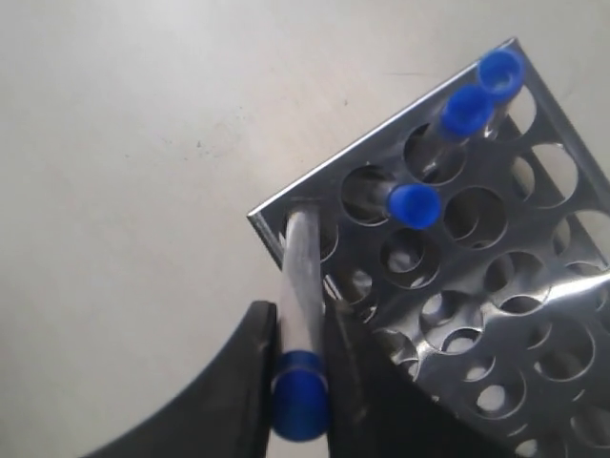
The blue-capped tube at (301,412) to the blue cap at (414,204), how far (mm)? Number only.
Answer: 64
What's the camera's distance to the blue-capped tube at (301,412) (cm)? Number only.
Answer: 9
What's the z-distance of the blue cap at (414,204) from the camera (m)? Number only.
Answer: 0.13
